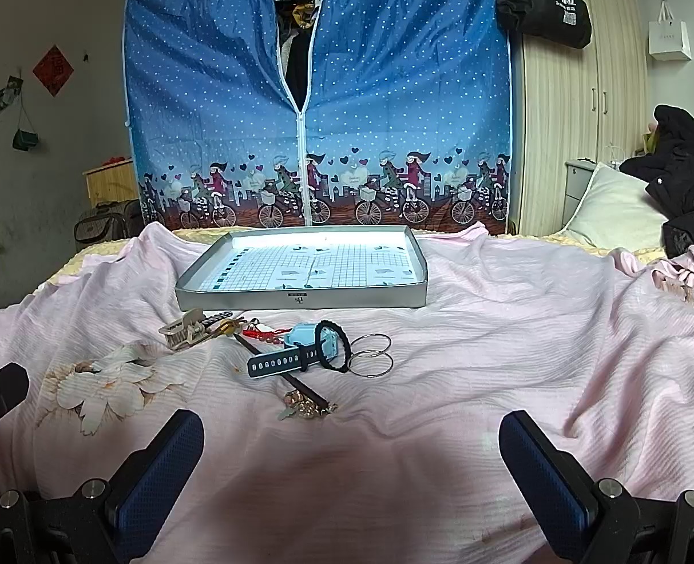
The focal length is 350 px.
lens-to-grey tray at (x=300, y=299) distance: 442 millimeters
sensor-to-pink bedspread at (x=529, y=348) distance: 330 millimeters
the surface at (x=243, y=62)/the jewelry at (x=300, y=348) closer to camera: The jewelry at (x=300, y=348)
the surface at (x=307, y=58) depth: 1090 millimeters
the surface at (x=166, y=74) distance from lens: 1104 millimeters
